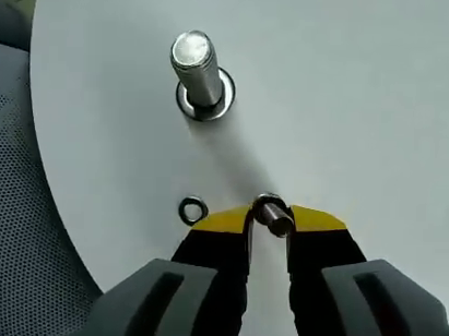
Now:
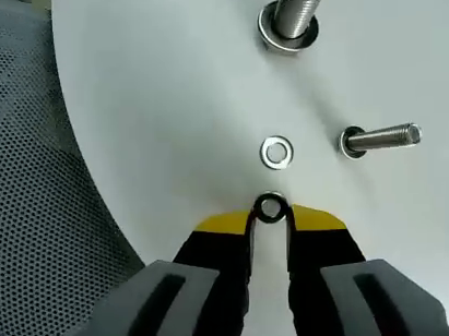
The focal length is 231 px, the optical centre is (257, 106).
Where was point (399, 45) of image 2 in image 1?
[345, 101]
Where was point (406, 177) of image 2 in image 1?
hidden
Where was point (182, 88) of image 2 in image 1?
[118, 148]
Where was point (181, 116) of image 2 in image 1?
[117, 171]
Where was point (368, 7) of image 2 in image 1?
[313, 58]
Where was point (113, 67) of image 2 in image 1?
[69, 120]
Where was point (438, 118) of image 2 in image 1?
[388, 180]
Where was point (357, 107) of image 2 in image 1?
[280, 174]
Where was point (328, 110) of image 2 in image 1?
[246, 177]
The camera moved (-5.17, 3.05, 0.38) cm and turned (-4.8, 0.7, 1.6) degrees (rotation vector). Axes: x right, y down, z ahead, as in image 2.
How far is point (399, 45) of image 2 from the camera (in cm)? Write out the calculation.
In image 1: (345, 101)
Lens distortion: too large to triangulate
Estimated depth: about 15.6 cm
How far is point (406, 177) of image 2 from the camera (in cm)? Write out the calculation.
In image 1: hidden, so can't triangulate
Estimated depth: about 13.6 cm
